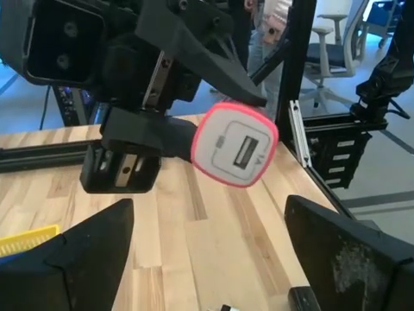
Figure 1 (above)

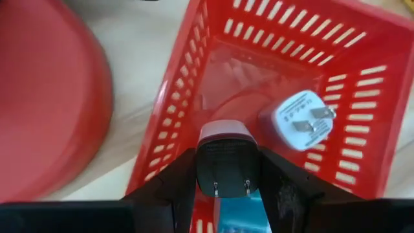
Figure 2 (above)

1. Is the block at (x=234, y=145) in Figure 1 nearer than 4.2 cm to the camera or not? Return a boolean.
false
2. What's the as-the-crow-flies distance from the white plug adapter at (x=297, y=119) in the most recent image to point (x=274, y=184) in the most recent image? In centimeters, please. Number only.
5.0
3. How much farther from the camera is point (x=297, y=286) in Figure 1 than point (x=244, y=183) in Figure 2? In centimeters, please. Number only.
30.1
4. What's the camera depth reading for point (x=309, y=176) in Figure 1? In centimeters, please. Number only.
59.7
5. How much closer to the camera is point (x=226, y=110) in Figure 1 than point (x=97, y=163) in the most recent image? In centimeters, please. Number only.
4.6
